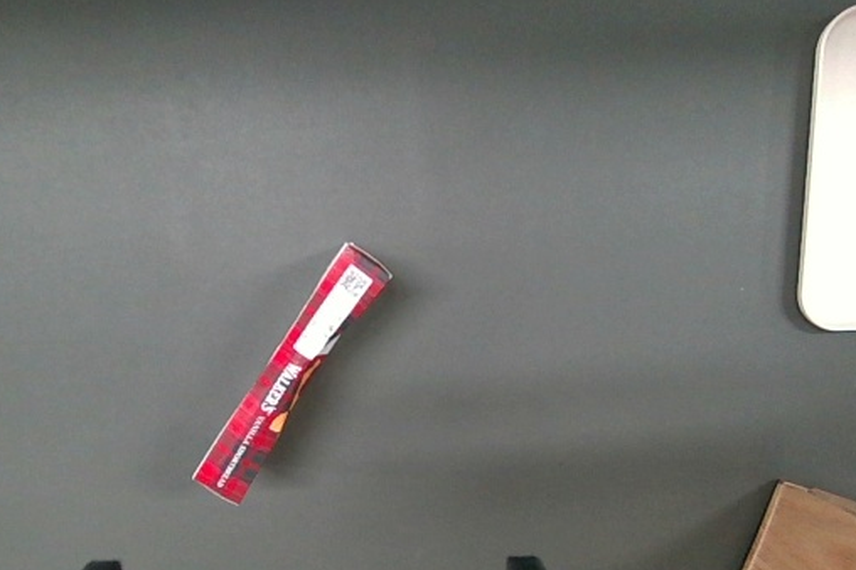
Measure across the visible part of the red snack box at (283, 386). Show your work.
Physical size ≈ 22.4 cm
Opposite edges: (212, 493), (370, 256)
Size in pixels = √((370 − 212)² + (493 − 256)²) = 285 px
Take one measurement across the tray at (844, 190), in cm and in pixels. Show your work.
Physical size ≈ 25.6 cm
Opposite edges: (844, 12), (844, 331)
Size in pixels = 331 − 12 = 319 px
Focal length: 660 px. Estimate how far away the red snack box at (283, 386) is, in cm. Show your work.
Distance = focal length × physical size ÷ size in pixels = 660 × 22.4 ÷ 285 = 51.9 cm
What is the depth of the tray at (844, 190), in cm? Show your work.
Distance = focal length × physical size ÷ size in pixels = 660 × 25.6 ÷ 319 = 53.0 cm
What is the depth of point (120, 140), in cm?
52.8
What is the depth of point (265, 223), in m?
0.540
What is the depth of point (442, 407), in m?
0.564
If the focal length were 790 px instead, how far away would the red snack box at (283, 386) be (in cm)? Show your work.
Distance = focal length × physical size ÷ size in pixels = 790 × 22.4 ÷ 285 = 62.1 cm
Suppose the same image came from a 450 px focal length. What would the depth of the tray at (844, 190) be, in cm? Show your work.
Distance = focal length × physical size ÷ size in pixels = 450 × 25.6 ÷ 319 = 36.1 cm
